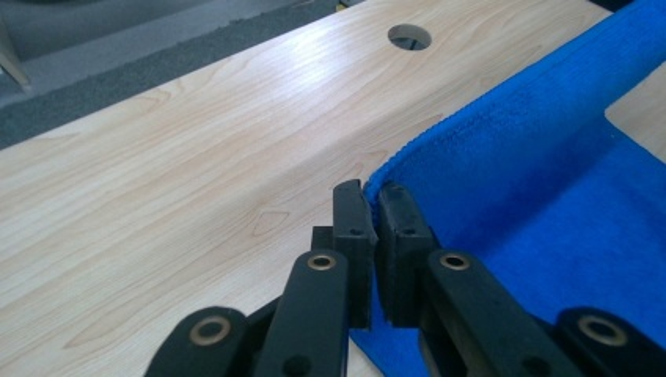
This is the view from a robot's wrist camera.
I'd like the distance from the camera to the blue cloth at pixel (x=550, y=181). ~11.0 in
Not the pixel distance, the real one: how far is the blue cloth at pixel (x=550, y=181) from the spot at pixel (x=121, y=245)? ~13.1 in
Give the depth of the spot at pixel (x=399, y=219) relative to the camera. ~3.3 in
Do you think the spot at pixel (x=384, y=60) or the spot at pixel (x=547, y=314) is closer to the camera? The spot at pixel (x=547, y=314)
